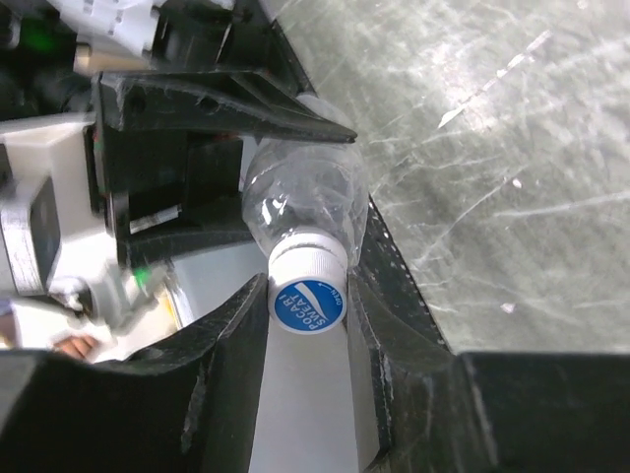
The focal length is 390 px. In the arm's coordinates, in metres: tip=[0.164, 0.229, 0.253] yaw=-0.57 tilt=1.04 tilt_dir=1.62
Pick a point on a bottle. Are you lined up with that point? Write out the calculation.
Bottle: pixel (305, 192)
Where the gripper would land if it went straight down: (525, 236)
Offset right in the image ≈ -0.021 m
Offset up in the image ≈ 0.035 m
Image right, in the arm's axes = (cos(yaw), sin(yaw)) = (cos(-0.57), sin(-0.57)) = (0.842, -0.540)
Image up, in the arm's axes = (-sin(yaw), cos(yaw)) = (0.540, 0.842)
Move = offset right × image right + offset up × image up = -0.021 × (0.842, -0.540) + 0.035 × (0.540, 0.842) = (0.001, 0.041) m
Target = tip + move = (0.164, 0.229) + (0.001, 0.041) = (0.165, 0.270) m
Length of the move = √(0.001² + 0.041²) = 0.041 m
Lined up (within 0.02 m)? 0.041 ≥ 0.02, so no
